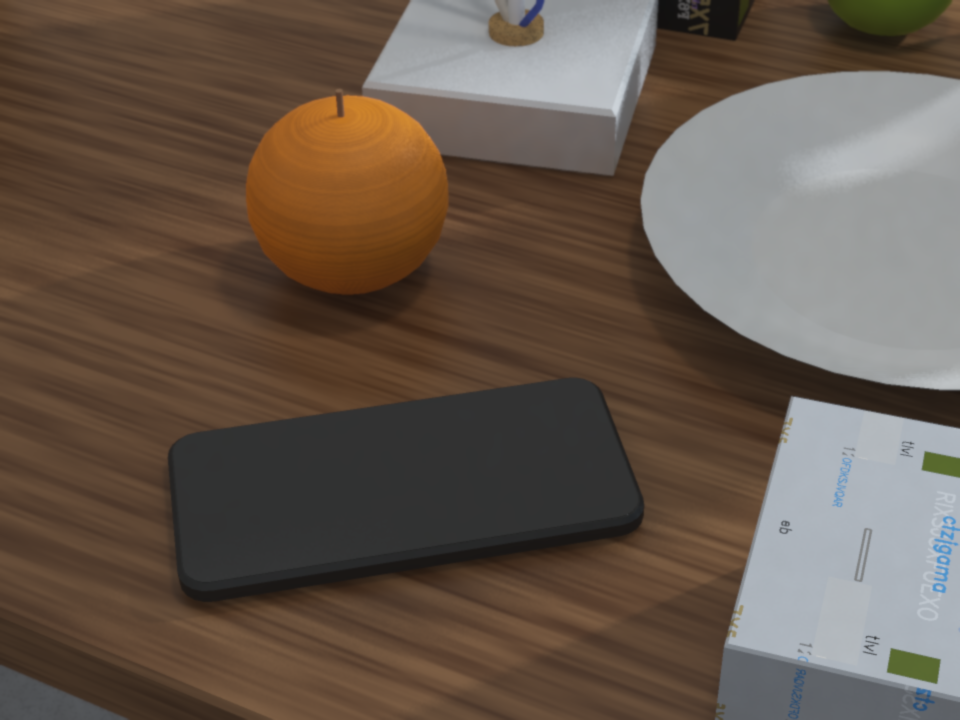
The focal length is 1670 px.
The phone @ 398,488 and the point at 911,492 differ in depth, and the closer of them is the point at 911,492.
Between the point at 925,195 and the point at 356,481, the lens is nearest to the point at 356,481.
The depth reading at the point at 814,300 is 60.1 centimetres.
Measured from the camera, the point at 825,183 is 65.7 centimetres away.
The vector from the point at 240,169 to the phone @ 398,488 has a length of 20.5 centimetres.
